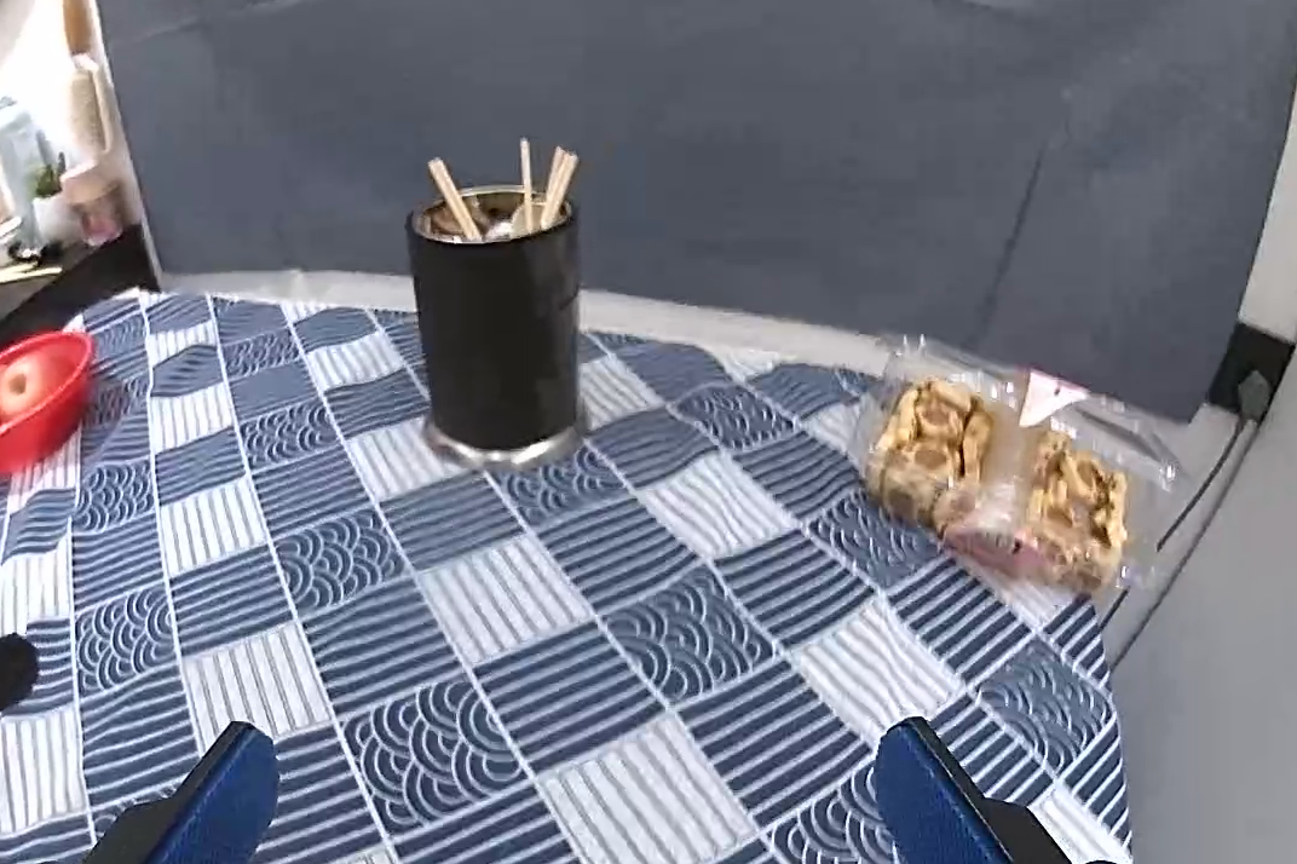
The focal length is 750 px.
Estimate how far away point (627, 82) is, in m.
0.516
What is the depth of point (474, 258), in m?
0.396
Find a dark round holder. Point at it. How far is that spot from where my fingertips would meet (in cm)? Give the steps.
Where the fingertips would meet: pixel (572, 725), depth ≈ 12.9 cm
Dark round holder: pixel (497, 301), depth ≈ 41.5 cm
Forward = object depth − fingertip depth = 41.5 − 12.9 = 28.6 cm
Right of the fingertips ≈ -4.0 cm
Down from the fingertips ≈ -16.1 cm
Distance = √(forward² + right² + down²) = √(28.6² + (-4.0)² + (-16.1)²) = 33.1 cm
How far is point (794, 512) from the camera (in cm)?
45.5
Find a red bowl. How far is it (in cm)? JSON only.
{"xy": [7, 449], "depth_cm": 48.5}
